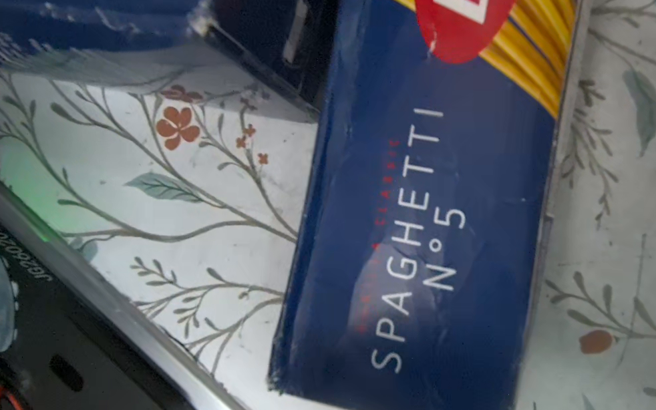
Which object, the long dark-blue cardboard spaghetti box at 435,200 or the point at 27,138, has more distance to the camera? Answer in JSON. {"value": "point at 27,138"}
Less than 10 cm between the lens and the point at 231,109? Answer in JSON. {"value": false}
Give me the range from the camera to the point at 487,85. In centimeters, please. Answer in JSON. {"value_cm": 11.3}
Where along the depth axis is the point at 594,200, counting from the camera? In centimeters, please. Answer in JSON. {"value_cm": 13.5}
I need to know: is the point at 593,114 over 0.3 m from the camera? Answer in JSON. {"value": false}
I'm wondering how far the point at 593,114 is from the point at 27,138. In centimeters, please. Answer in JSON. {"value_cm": 21.5}
